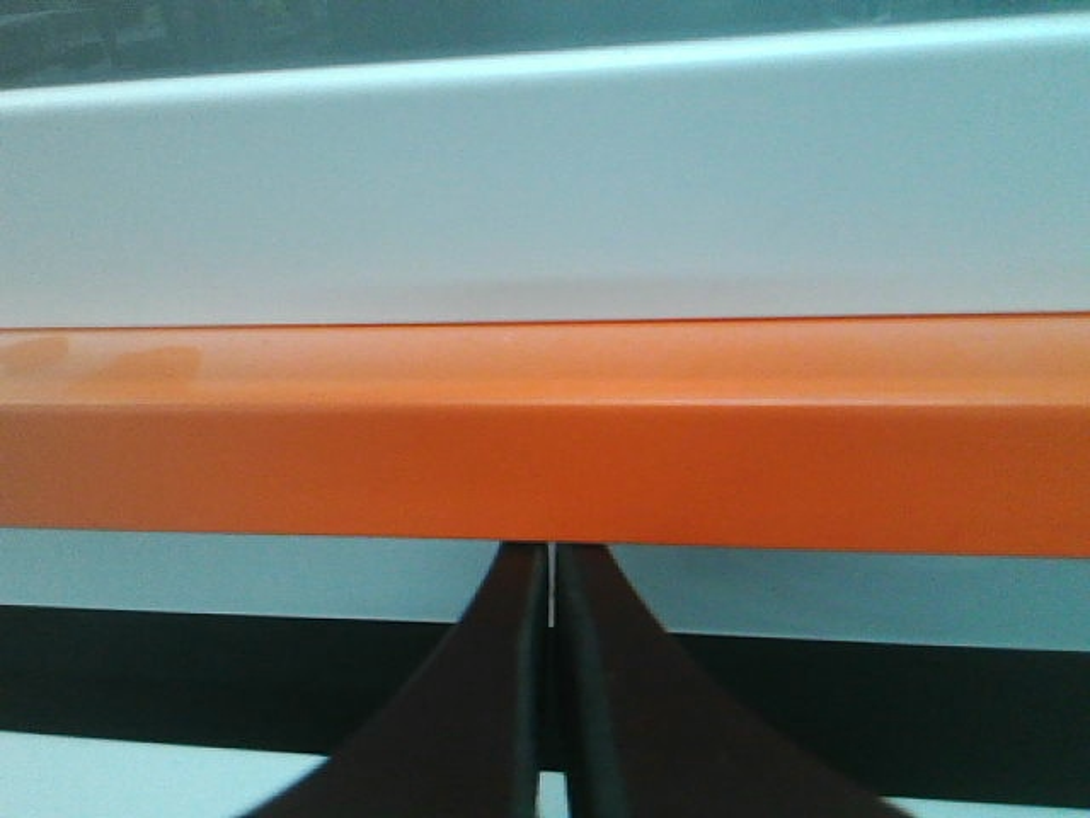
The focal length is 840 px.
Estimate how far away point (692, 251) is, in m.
0.114
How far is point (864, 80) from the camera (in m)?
0.099
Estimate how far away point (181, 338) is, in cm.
13.2
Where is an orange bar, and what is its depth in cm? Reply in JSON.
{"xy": [545, 428], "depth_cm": 10.8}
